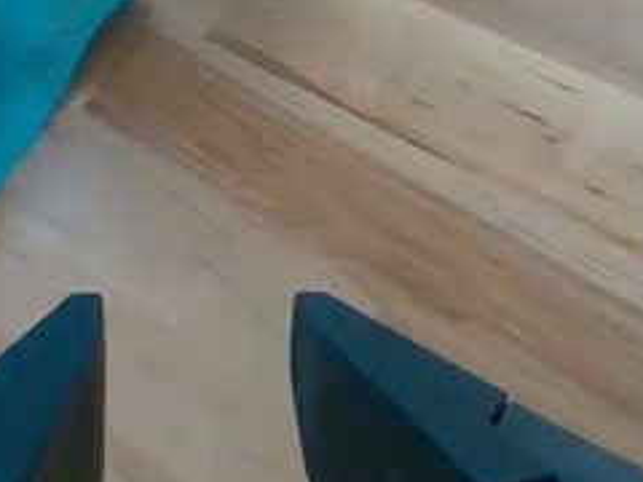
[request] distance from camera to pixel column 344, row 477? Roughly is fine.
[reply] 4 in
[request] Tell me how far into the scene pixel column 561, row 108 sits, measured from the camera. Roughly is fine.
[reply] 11 in
[request] Is it pixel column 389, row 467 or pixel column 188, row 330 that's farther from the camera?
[reply] pixel column 188, row 330
[request] 20 in — is pixel column 622, row 250 closer than that to the camera? (Y/N)
[reply] Y
